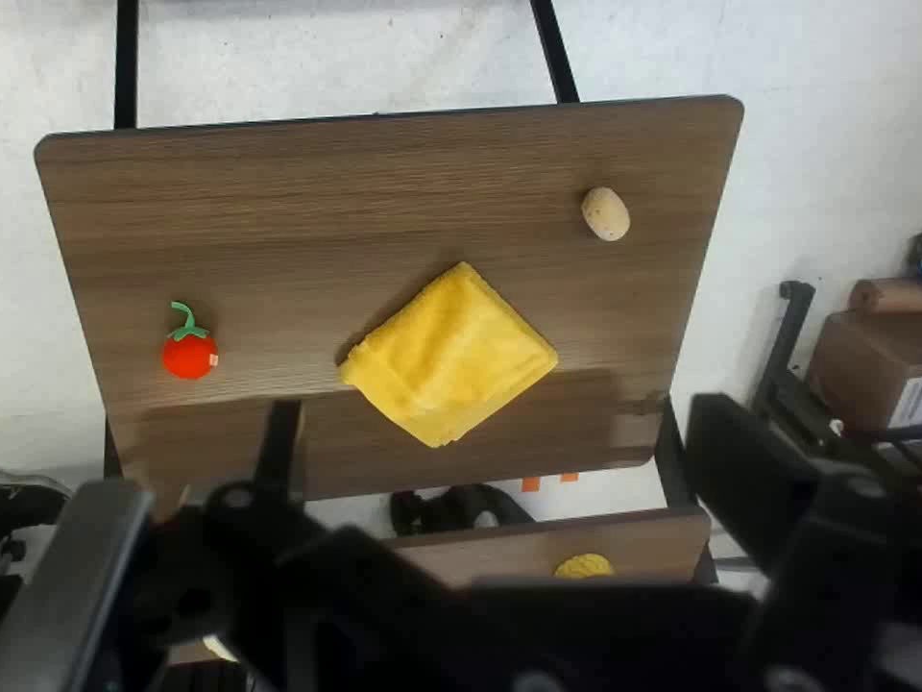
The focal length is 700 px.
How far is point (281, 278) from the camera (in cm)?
68.0
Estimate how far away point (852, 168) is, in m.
1.441
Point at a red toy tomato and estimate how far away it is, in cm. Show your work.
Position in the image: (189, 356)
Edge pixels: (190, 307), (190, 379)
Span in the image = 379 − 307 = 72 px
Physical span ≈ 7.1 cm
Depth = focal length × physical span ÷ span in the image = 700 × 7.1 ÷ 72 = 69.0 cm
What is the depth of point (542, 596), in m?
0.094
